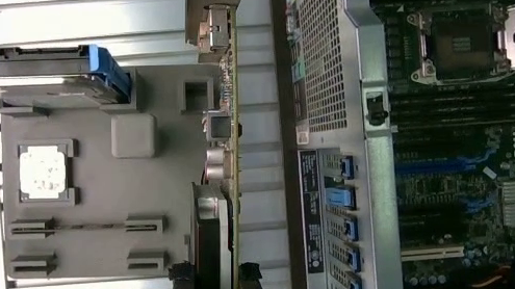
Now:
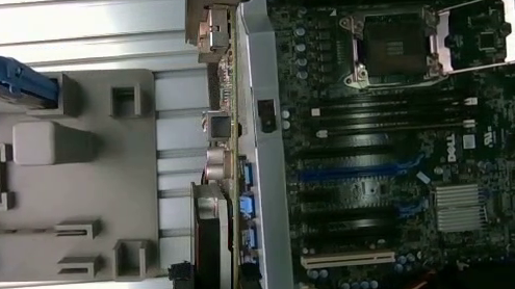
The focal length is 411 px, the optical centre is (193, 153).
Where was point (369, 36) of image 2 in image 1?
[436, 32]
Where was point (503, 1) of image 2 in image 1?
out of view
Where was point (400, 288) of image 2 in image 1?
[469, 283]
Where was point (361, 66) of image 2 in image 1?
[429, 61]
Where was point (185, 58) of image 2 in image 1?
[251, 54]
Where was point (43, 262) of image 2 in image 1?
[110, 257]
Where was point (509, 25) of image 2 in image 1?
out of view
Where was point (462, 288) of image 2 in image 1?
out of view
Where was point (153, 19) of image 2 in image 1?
hidden
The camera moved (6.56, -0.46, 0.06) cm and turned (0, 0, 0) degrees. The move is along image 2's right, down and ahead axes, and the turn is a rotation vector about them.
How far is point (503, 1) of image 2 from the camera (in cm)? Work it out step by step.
Same point in image 1: out of view, so can't triangulate
Depth ≈ 34.6 cm
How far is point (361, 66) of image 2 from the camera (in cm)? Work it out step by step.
Same point in image 1: (429, 61)
Lens distortion: small
Corrected for the turn = (429, 61) rotated by (0, 0, 0) degrees = (429, 61)
Parallax in x = 429 − 361 = 68 px
Pixels from centre = 429 − 193 = 236 px
Depth = (focal length × move right − pixels from centre × move ahead) ÷ parallax = (411 × 6.56 − 236 × 0.06) ÷ 68 = (2696.16 − 14.16) ÷ 68 = 2682 ÷ 68 = 39.4 cm
